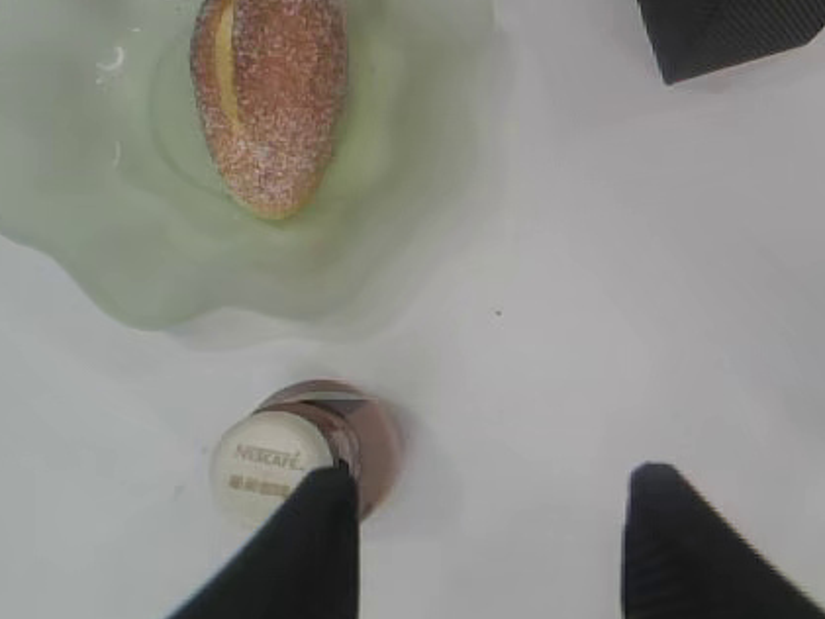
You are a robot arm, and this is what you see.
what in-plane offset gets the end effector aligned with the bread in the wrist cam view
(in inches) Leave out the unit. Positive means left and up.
(+3.3, +1.1)

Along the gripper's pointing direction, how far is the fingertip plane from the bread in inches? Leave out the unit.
11.5

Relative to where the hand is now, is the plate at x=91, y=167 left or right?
left

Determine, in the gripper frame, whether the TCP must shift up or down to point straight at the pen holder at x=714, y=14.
up

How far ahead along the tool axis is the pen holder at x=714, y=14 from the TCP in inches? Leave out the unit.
11.1

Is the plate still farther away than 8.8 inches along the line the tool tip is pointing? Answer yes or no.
Yes.

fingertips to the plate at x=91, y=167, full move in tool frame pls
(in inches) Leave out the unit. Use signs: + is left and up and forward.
(+6.7, -1.3, +12.2)

